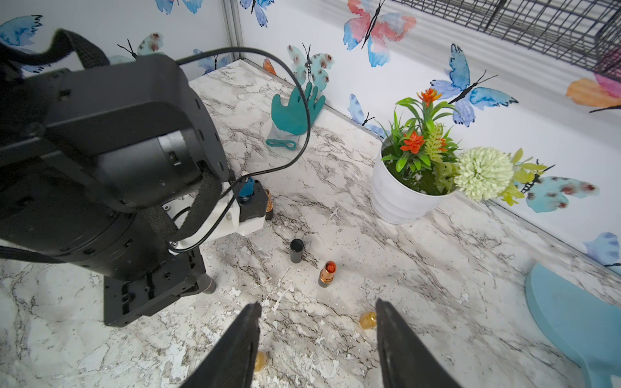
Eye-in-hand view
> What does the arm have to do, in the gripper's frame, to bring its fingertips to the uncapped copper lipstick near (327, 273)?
right: 1.9 cm, down: 12.4 cm and forward: 14.5 cm
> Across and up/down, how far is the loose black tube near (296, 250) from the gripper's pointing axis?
left: 2.4 cm and down: 11.8 cm
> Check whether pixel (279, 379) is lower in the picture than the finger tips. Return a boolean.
true
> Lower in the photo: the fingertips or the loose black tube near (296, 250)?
the fingertips
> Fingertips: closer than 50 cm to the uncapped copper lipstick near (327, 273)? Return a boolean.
true
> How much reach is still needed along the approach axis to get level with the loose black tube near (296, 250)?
17.9 cm
